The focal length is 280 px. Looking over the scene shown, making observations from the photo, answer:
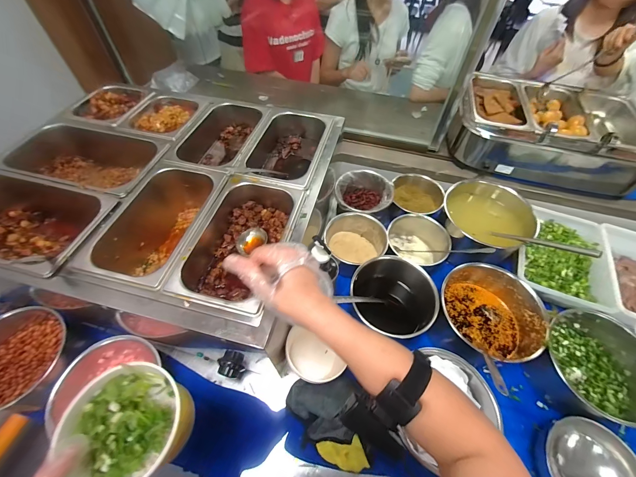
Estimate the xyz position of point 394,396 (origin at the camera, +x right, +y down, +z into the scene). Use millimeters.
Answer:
(76, 155, 274)

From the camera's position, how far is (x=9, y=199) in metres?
0.54

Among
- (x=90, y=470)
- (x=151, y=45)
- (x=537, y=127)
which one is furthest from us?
(x=151, y=45)

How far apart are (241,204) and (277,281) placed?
0.31 metres

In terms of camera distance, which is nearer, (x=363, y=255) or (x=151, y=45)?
(x=363, y=255)

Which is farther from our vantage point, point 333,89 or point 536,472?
point 333,89

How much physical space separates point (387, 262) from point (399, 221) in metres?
0.17

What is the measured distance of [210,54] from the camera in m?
1.78

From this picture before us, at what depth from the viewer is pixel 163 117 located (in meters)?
0.67

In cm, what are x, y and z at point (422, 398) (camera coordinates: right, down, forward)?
(10.1, 15.3, 26.7)

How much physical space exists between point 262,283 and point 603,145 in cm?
99.4

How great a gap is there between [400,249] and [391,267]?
196 millimetres

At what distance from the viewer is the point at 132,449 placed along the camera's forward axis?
0.27 meters

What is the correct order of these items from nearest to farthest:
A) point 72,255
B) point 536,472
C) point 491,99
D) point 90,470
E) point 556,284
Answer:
point 90,470 → point 72,255 → point 536,472 → point 556,284 → point 491,99

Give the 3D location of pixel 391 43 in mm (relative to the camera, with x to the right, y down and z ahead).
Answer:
(325, -869, 1237)

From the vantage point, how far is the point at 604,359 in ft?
1.91

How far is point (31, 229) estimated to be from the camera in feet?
1.83

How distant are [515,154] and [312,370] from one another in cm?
95.3

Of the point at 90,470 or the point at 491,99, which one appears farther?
the point at 491,99

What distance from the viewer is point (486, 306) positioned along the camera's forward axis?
24.03 inches

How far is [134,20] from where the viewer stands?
0.98m

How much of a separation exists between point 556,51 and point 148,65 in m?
1.53

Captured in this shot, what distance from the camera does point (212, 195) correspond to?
523 millimetres
